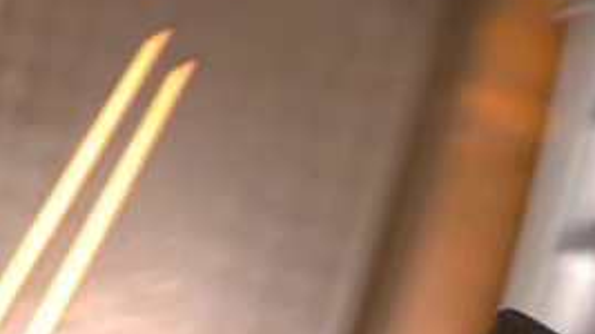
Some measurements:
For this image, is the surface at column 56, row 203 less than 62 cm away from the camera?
Yes
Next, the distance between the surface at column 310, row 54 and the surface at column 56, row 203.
11.8 cm
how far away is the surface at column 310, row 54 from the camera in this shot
28.0 cm
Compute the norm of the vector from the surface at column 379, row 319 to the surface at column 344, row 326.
1.4 cm
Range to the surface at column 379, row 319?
28.8 cm
